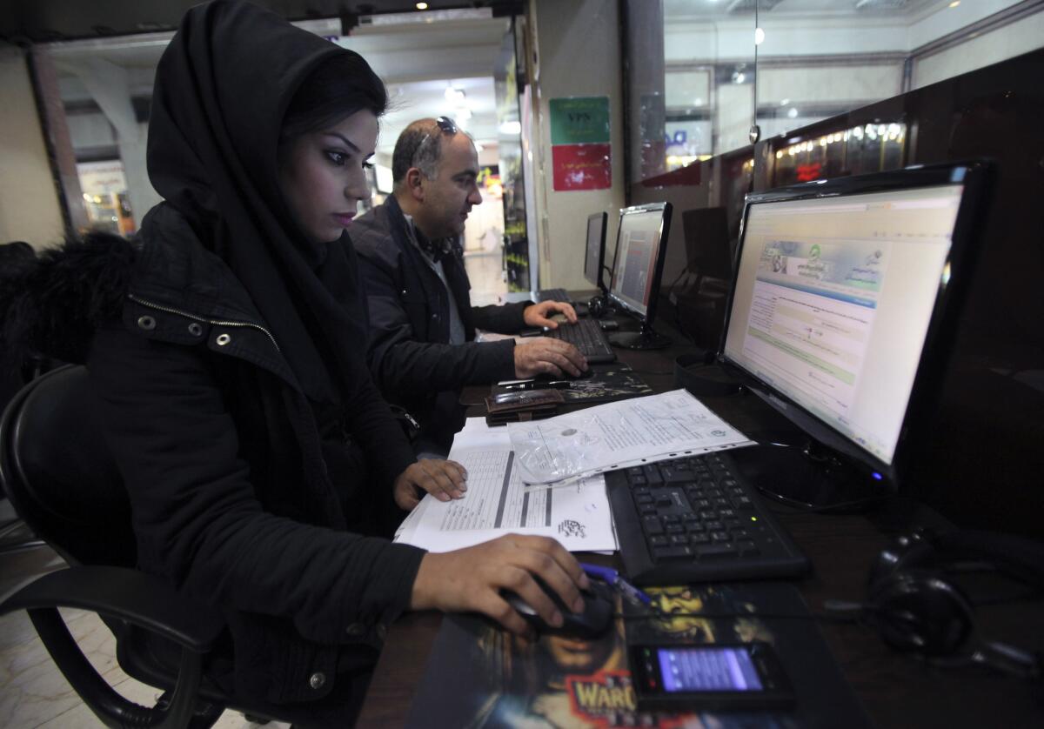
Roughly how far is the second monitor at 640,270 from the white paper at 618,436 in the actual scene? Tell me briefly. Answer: About 80.6 cm.
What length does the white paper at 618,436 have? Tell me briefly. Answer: I'd put the white paper at 618,436 at 28.1 cm.
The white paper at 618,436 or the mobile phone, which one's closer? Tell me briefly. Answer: Closer: the mobile phone
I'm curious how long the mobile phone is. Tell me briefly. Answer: Somewhere around 11.0 cm.
